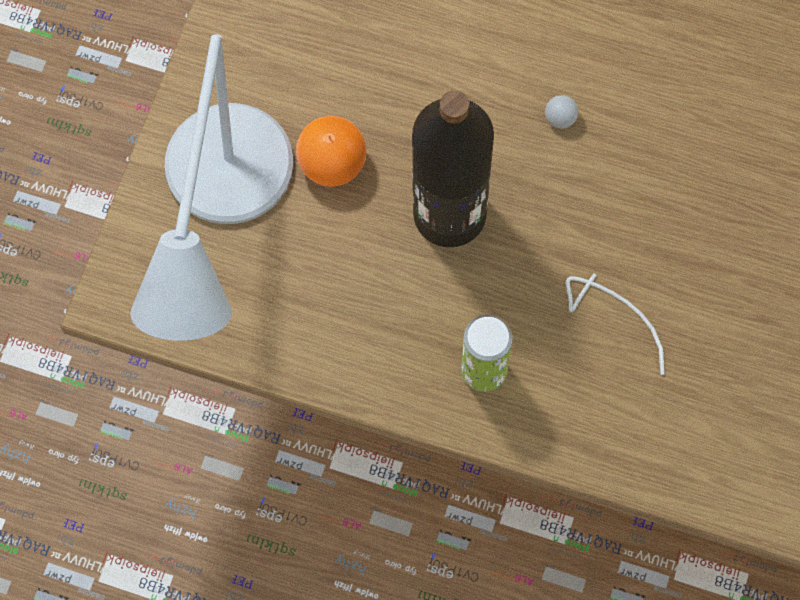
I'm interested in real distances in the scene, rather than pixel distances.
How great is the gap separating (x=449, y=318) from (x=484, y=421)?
0.13m

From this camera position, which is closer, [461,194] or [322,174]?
[461,194]

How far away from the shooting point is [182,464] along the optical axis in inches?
107.41

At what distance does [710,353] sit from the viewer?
6.851ft

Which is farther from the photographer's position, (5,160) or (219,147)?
(5,160)

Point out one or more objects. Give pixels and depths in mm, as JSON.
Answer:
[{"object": "can", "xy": [486, 352], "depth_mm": 1952}]

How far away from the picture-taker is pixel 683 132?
2177mm

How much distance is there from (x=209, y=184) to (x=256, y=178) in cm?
5.6

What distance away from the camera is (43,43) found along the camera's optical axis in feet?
9.70

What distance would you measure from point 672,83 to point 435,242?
359 mm

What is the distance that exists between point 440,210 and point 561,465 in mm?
322

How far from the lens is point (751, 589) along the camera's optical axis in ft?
8.72

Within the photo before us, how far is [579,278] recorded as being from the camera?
83.23 inches

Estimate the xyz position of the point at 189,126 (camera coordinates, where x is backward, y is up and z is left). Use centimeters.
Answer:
(-216.7, 20.9, 25.4)

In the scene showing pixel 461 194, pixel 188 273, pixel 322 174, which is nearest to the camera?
pixel 188 273

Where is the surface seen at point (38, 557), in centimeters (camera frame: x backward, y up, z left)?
(-268.6, -38.5, 54.1)

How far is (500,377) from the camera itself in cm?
203.7

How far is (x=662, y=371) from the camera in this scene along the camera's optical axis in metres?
2.08
